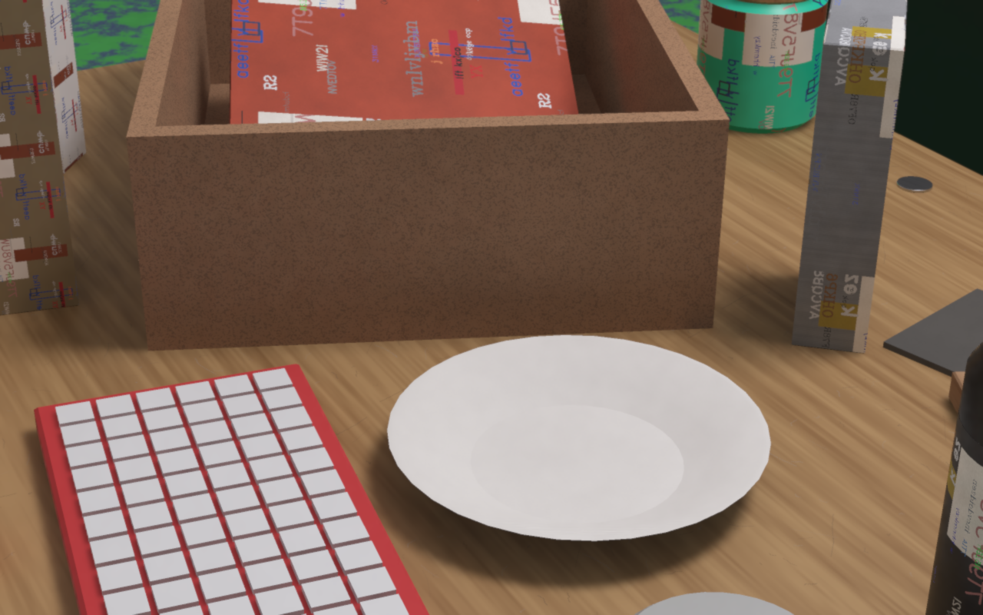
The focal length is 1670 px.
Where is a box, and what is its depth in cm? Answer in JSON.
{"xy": [848, 172], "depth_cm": 83.4}
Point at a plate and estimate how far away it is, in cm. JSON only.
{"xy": [578, 437], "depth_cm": 79.6}
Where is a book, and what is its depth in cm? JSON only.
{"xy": [396, 60], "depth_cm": 108.2}
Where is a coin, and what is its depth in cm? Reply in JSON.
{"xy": [914, 184], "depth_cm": 106.7}
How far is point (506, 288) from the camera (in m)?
0.88
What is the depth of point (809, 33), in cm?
111.7
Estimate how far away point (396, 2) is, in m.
1.12
